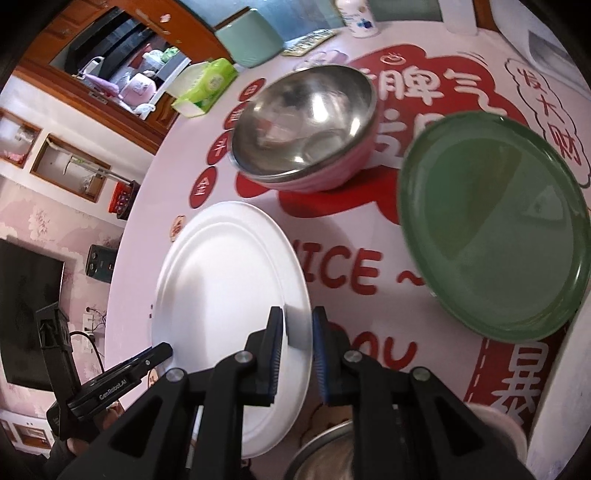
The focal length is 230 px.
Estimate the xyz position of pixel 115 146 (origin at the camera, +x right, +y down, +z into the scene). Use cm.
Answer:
(-118.3, -70.7, 99.3)

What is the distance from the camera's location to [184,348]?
0.655 feet

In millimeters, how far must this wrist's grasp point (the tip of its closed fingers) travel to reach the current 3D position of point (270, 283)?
31

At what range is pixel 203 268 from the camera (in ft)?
0.656

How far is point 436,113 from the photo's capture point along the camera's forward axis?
0.152 metres

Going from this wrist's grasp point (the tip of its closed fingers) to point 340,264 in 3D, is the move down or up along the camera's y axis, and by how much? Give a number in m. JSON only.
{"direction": "up", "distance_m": 0.029}

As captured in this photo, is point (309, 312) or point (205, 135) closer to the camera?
point (309, 312)

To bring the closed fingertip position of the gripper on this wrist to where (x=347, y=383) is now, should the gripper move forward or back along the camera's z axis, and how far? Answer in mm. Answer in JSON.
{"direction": "back", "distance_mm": 62}

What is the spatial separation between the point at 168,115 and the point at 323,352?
4.905 feet

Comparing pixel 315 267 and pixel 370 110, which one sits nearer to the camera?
pixel 370 110

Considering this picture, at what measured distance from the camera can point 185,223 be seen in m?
0.279

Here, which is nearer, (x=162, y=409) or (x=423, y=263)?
(x=162, y=409)

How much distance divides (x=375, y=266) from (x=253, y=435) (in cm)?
15.2

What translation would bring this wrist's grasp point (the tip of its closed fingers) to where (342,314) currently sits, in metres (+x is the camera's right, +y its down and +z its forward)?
(0.032, 0.006, 0.025)

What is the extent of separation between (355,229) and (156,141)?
1287 mm

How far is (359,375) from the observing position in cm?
6.7

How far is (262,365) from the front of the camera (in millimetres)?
75

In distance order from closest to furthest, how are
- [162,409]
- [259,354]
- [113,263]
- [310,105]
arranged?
[162,409]
[259,354]
[310,105]
[113,263]

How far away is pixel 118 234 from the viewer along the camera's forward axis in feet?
4.114

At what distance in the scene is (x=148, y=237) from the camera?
1.098ft

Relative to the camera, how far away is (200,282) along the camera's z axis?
20.0 centimetres

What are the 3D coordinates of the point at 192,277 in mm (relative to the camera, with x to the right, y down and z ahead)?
(-104, 23, 208)

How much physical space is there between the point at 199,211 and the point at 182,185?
0.091 metres

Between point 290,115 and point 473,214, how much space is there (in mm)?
163

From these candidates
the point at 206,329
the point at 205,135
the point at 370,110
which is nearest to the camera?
the point at 370,110

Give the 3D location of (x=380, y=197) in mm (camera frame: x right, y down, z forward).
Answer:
(65, -44, 163)

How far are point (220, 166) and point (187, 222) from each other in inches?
3.44
